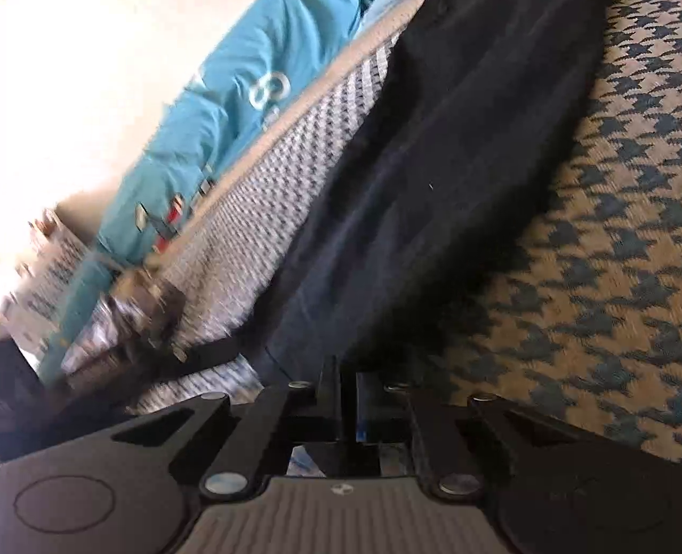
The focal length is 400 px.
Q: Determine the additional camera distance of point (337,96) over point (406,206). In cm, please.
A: 21.5
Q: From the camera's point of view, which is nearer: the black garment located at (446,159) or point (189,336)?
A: black garment located at (446,159)
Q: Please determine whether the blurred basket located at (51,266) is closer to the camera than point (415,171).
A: No
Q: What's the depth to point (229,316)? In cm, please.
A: 40.0
